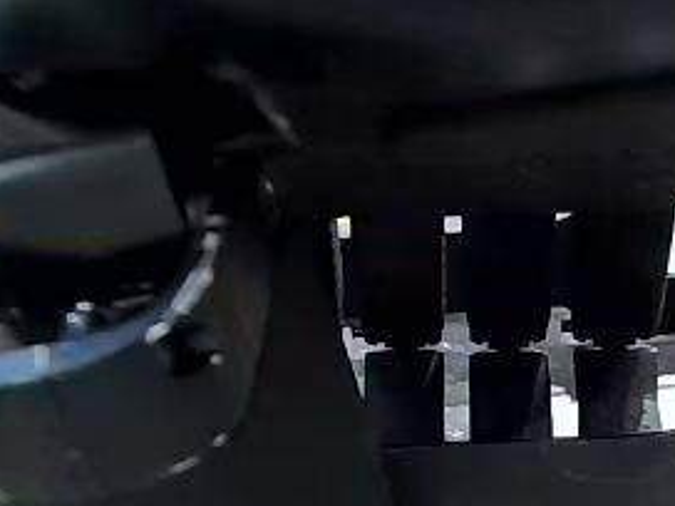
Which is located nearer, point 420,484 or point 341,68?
point 341,68

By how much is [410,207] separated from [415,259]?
0.030m

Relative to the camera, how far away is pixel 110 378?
0.219 ft

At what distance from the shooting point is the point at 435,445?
0.096 meters

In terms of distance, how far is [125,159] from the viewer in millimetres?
67

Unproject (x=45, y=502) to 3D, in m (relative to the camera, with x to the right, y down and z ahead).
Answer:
(-0.028, 0.024, 0.073)

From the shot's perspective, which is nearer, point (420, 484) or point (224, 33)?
point (224, 33)

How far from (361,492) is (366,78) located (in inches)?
1.71

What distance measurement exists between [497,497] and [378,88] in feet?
0.182

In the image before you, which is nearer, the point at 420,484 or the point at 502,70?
the point at 502,70

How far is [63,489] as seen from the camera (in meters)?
0.072

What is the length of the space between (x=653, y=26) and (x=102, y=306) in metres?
0.052

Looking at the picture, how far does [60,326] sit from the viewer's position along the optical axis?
0.073m

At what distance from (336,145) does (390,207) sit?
0.037 ft

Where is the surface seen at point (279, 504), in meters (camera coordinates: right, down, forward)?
(-0.006, 0.026, 0.075)

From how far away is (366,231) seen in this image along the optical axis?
105 millimetres

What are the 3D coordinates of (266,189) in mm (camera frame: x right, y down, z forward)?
(-7, -6, 75)

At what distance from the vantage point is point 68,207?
7.0 centimetres

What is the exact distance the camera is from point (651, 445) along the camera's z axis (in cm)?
9.1

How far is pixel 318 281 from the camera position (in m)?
0.079
